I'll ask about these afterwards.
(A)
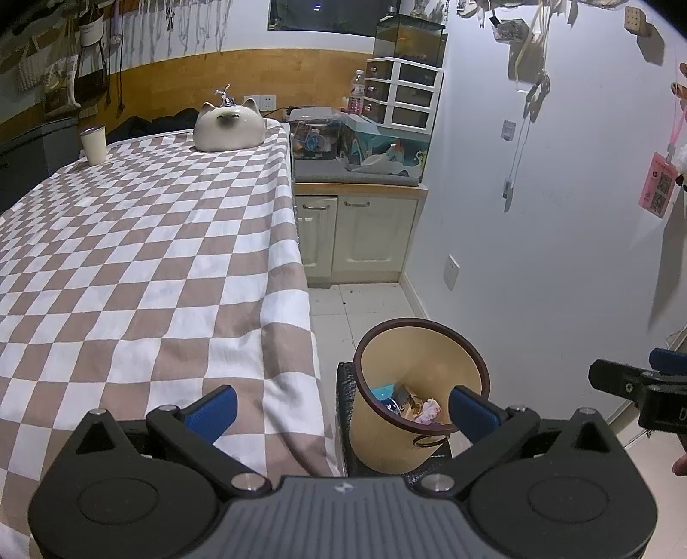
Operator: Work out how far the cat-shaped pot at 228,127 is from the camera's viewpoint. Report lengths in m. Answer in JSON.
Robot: {"result_m": 0.601}
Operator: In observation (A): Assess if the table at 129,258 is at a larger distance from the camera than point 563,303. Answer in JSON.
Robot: {"result": false}
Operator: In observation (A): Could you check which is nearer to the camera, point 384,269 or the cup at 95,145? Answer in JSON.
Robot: {"result": "cup at 95,145"}
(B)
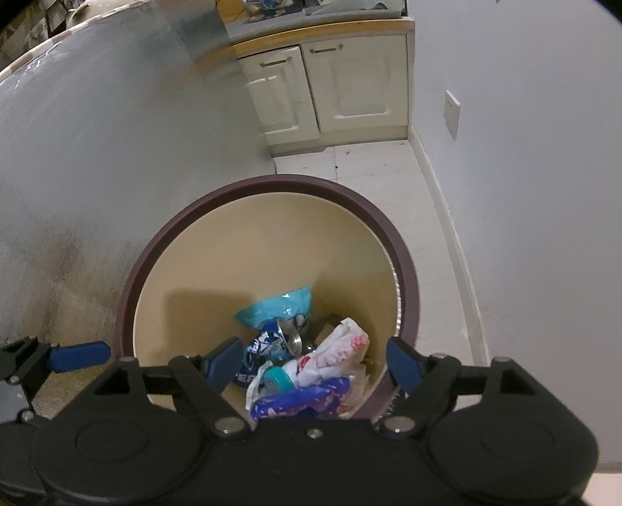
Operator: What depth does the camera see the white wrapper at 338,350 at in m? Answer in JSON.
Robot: {"result_m": 0.325}
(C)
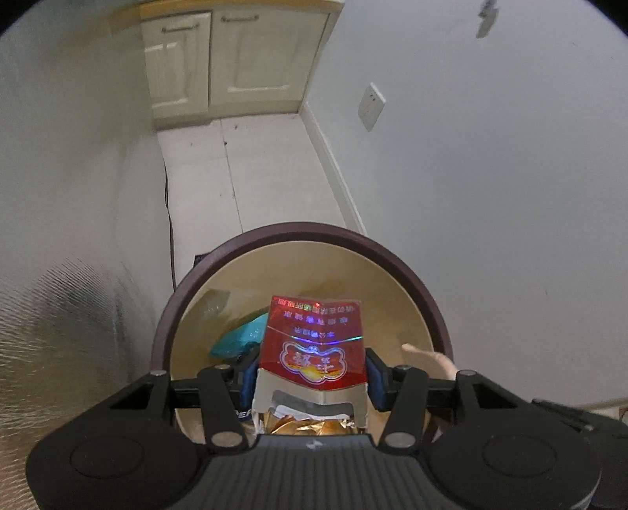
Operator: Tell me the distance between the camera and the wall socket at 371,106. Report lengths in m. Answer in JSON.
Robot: {"result_m": 0.621}
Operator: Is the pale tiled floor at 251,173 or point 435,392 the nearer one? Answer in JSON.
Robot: {"result": "point 435,392"}
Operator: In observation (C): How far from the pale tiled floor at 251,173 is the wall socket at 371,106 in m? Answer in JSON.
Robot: {"result_m": 0.429}
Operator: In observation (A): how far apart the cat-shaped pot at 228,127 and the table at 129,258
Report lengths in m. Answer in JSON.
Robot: {"result_m": 0.474}
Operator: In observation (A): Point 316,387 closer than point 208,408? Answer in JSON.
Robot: {"result": false}
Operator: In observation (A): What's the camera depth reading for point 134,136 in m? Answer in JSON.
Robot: {"result_m": 1.015}
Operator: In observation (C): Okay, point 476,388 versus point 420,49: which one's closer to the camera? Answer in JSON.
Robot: {"result": "point 476,388"}
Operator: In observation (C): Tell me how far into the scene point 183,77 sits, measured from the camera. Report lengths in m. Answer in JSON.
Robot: {"result_m": 0.671}
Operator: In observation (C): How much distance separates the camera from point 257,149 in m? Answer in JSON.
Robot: {"result_m": 0.903}
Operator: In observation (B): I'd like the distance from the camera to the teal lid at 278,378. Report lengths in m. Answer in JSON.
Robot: {"result_m": 0.334}
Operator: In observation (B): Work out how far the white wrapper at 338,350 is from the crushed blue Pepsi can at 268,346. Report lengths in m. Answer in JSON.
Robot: {"result_m": 0.085}
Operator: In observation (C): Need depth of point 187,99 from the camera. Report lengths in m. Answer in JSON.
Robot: {"result_m": 0.760}
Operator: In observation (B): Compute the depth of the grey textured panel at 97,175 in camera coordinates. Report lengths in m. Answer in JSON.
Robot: {"result_m": 0.265}
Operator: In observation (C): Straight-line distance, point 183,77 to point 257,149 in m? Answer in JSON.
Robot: {"result_m": 0.364}
